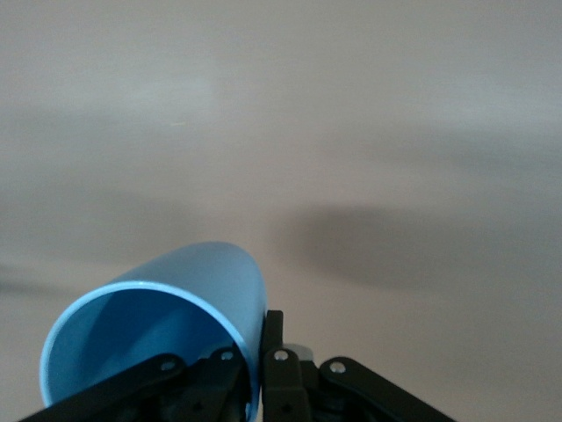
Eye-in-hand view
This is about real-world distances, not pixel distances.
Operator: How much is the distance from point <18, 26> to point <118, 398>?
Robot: 0.359 m.
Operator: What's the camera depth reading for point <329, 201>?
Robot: 0.321 m.
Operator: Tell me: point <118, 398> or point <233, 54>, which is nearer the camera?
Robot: Point <118, 398>.
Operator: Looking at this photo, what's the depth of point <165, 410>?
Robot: 0.107 m.
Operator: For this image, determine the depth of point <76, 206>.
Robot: 0.345 m.
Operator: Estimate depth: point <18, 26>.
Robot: 0.304 m.
